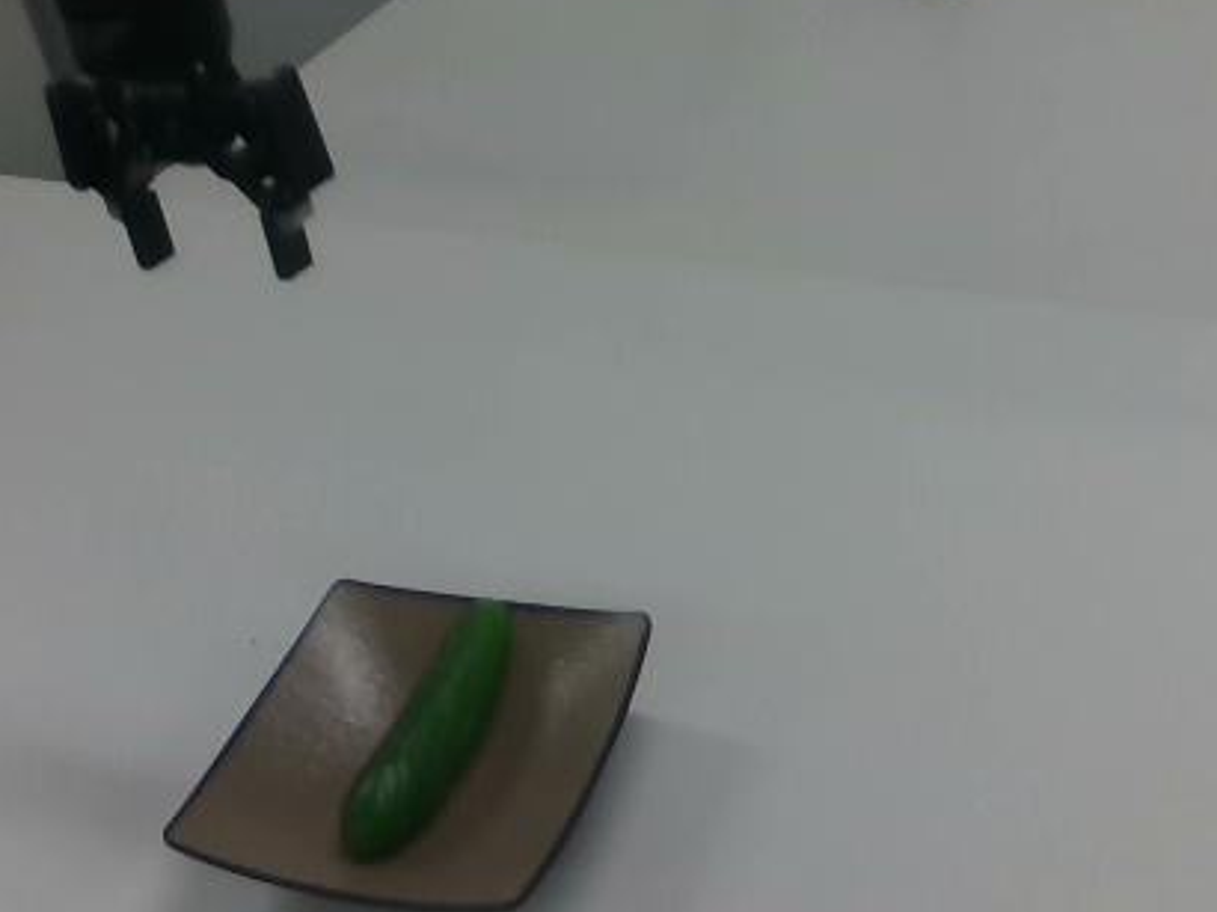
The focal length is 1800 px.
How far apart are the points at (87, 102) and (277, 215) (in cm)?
11.8
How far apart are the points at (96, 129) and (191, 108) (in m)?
0.083
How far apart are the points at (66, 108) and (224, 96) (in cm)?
10.1
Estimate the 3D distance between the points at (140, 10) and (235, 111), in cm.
7.0
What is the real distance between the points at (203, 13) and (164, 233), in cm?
14.5
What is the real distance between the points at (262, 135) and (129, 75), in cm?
6.5
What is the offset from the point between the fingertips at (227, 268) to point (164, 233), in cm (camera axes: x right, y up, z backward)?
-3.6, 1.9, -2.3
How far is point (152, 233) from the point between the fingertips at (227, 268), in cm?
4.7
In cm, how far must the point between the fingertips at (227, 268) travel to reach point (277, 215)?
6.2
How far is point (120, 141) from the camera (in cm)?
87.2
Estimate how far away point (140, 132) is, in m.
0.863
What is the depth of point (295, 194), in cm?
83.8
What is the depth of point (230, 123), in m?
0.857
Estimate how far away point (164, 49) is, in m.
0.817
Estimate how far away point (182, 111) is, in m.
0.846
